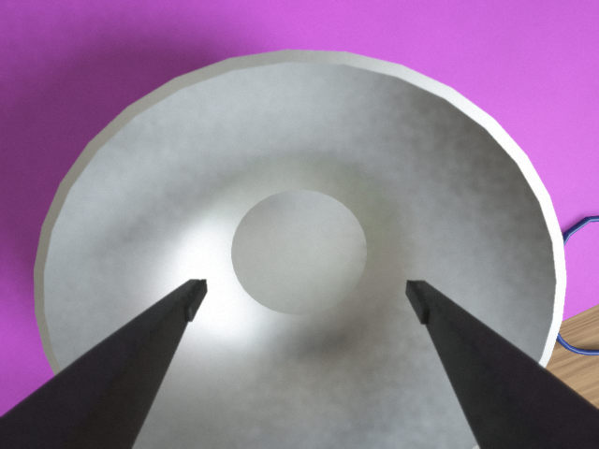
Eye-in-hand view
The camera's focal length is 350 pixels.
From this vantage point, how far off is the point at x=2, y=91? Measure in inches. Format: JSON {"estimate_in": 6.2}
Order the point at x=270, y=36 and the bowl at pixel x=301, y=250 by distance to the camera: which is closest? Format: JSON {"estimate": "point at x=270, y=36"}
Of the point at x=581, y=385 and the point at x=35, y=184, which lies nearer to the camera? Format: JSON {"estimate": "point at x=35, y=184"}
